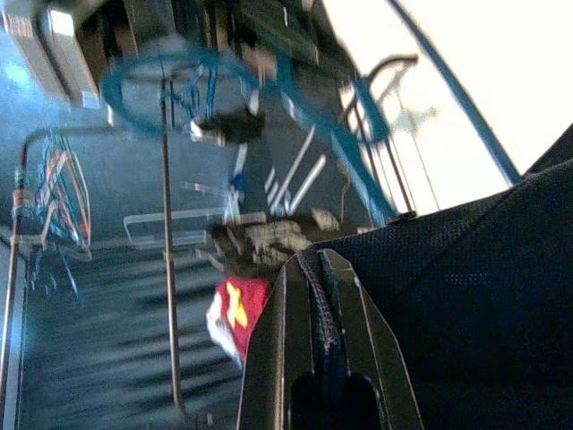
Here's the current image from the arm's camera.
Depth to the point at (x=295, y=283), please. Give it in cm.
It's roughly 8.3cm from the lens.
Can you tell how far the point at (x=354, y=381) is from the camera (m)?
That's 0.064m.
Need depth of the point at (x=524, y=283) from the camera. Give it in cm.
9.9cm from the camera.
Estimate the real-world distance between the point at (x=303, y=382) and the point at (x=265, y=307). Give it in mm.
~20mm
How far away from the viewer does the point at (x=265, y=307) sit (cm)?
Around 8.1cm.
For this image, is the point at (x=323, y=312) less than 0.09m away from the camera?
yep
